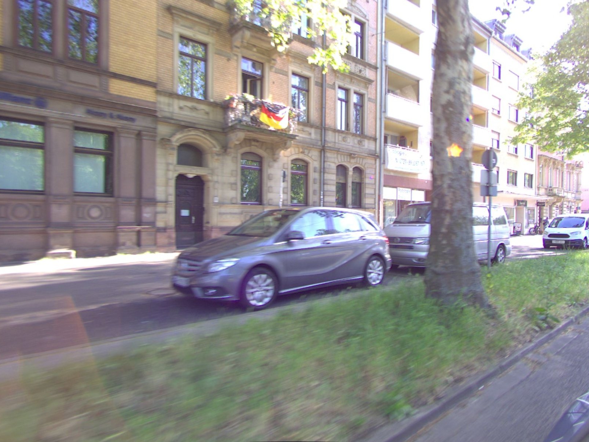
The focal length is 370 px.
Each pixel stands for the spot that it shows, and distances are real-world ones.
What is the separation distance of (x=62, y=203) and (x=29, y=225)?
100cm

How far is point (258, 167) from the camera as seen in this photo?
15.4 meters

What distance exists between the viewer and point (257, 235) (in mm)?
5609

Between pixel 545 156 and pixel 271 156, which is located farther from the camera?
pixel 545 156

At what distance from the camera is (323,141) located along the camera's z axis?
17.2 m

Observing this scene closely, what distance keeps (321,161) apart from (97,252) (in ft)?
33.3

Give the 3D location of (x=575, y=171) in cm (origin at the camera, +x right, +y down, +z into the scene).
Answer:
(3279, -550, 4258)

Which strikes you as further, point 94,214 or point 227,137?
point 227,137

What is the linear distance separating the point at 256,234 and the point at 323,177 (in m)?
12.0

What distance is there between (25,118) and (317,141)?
11.0 meters

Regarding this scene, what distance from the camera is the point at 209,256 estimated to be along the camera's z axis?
5204mm

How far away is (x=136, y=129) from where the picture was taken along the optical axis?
471 inches

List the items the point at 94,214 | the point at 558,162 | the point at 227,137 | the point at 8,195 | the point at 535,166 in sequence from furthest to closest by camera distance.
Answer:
the point at 558,162
the point at 535,166
the point at 227,137
the point at 94,214
the point at 8,195

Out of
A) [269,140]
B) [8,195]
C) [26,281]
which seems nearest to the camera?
[26,281]

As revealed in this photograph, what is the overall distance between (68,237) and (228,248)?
7.98 meters

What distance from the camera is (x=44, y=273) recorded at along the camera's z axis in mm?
8428

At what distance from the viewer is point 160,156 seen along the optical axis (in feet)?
41.2

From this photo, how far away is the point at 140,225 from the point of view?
1208 cm

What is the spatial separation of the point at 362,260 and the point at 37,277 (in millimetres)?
6977

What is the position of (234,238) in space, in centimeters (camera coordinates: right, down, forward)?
(-93, 27, 571)

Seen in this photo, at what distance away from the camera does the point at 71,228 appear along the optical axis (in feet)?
35.7

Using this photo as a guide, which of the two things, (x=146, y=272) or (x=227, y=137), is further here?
(x=227, y=137)

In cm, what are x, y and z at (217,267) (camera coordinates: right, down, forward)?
(-112, 66, 530)
